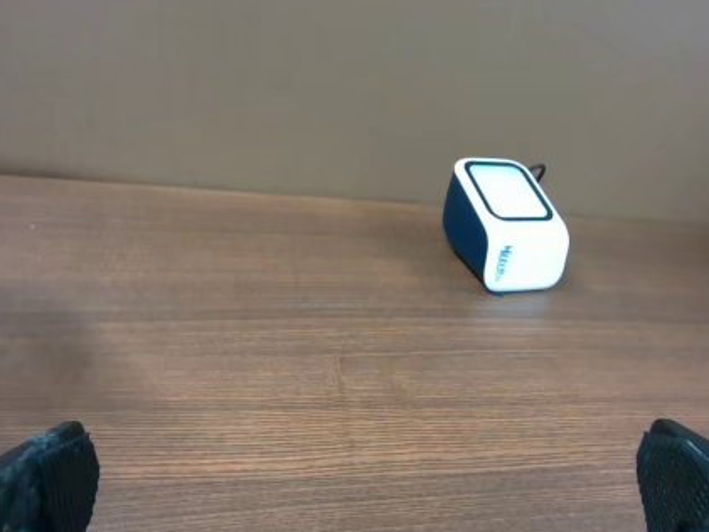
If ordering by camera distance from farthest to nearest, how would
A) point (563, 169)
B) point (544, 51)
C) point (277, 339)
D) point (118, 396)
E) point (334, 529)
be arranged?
point (563, 169) > point (544, 51) > point (277, 339) > point (118, 396) > point (334, 529)

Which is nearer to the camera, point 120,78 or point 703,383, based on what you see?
point 703,383

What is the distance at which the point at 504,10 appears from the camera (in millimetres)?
551

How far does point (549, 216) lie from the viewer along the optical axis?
0.504 m

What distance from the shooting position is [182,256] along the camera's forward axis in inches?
18.74

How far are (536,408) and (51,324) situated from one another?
1.104ft

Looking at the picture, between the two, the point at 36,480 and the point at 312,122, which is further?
the point at 312,122

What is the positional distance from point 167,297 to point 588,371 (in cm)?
32.8

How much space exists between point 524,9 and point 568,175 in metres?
0.211

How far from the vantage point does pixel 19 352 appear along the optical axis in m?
0.350

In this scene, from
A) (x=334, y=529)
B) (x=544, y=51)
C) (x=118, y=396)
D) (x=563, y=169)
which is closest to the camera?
(x=334, y=529)

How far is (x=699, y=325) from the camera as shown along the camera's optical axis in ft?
1.637

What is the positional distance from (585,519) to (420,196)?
16.60 inches

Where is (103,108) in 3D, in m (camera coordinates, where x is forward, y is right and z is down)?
(0.550, -0.251, -0.158)

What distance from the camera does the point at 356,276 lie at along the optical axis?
19.27 inches

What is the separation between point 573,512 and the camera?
0.303 metres

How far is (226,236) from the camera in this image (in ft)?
1.694

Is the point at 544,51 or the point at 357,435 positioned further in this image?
the point at 544,51

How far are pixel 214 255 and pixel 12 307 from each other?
0.157 metres

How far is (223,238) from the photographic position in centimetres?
51.6

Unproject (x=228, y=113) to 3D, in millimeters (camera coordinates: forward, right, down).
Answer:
(570, -131, -158)

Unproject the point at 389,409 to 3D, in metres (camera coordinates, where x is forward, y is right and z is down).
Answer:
(0.353, 0.023, 0.093)

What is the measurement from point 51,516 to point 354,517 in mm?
222
